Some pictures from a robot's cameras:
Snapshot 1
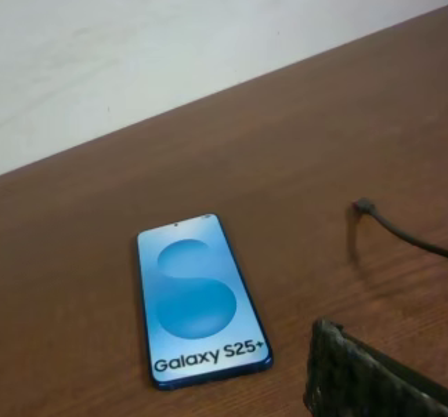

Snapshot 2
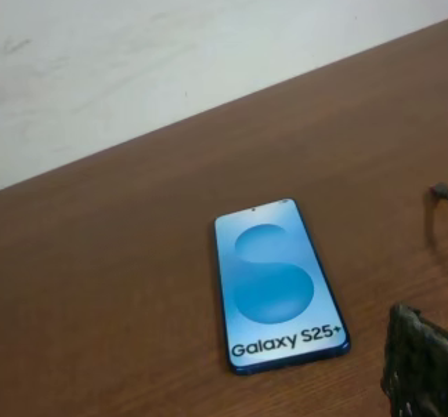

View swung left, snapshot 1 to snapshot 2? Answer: yes
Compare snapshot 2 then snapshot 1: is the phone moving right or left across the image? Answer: left
